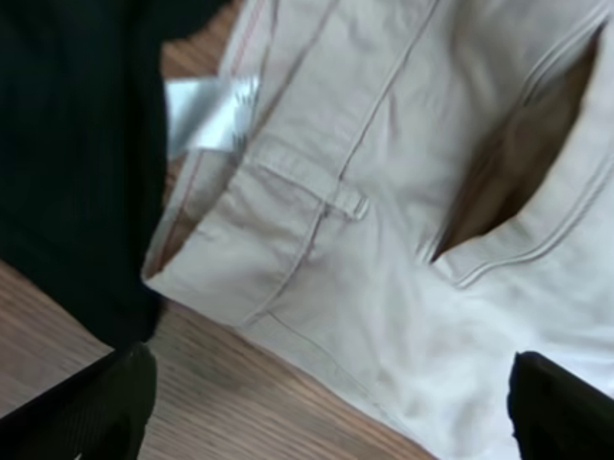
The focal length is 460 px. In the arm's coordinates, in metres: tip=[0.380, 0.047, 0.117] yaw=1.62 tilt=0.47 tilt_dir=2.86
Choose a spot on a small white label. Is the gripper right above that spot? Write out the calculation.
Small white label: pixel (210, 114)
Where the gripper would land: (292, 272)
Error right in the image ≈ -0.038 m
Error up in the image ≈ 0.073 m
Image right, in the arm's axes = (cos(yaw), sin(yaw)) = (cos(1.62), sin(1.62)) = (-0.049, 0.999)
Image up, in the arm's axes = (-sin(yaw), cos(yaw)) = (-0.999, -0.049)
Move = error right × image right + error up × image up = -0.038 × (-0.049, 0.999) + 0.073 × (-0.999, -0.049) = (-0.071, -0.042) m
New position = tip + move = (0.380, 0.047) + (-0.071, -0.042) = (0.309, 0.005) m
Distance to move = √((-0.071)² + (-0.042)²) = 0.082 m
Lined up (within 0.02 m)? 0.082 ≥ 0.02, so no
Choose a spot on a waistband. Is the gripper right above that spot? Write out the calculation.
Waistband: pixel (7, 104)
Where the gripper would land: (292, 272)
Error right in the image ≈ -0.117 m
Error up in the image ≈ 0.072 m
Image right, in the arm's axes = (cos(yaw), sin(yaw)) = (cos(1.62), sin(1.62)) = (-0.049, 0.999)
Image up, in the arm's axes = (-sin(yaw), cos(yaw)) = (-0.999, -0.049)
Move = error right × image right + error up × image up = -0.117 × (-0.049, 0.999) + 0.072 × (-0.999, -0.049) = (-0.066, -0.120) m
New position = tip + move = (0.380, 0.047) + (-0.066, -0.120) = (0.314, -0.073) m
Distance to move = √((-0.066)² + (-0.120)²) = 0.137 m
Lined up (within 0.02 m)? 0.137 ≥ 0.02, so no
